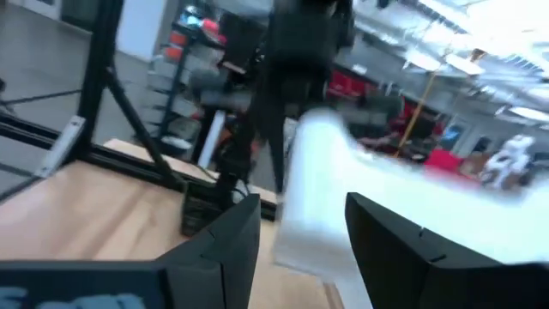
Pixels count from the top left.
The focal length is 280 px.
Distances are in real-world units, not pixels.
measured distance pixel (x=18, y=192) to pixel (x=491, y=39)	5.24 metres
sensor-to-pixel (x=302, y=97) distance	0.23 metres
lens-to-pixel (x=413, y=30) distance	4.14 metres
camera-to-pixel (x=28, y=54) distance	3.38 metres
pixel (x=18, y=192) distance from lens	0.49 metres
pixel (x=491, y=39) camera range	3.95 metres
camera range to pixel (x=18, y=255)	0.39 metres
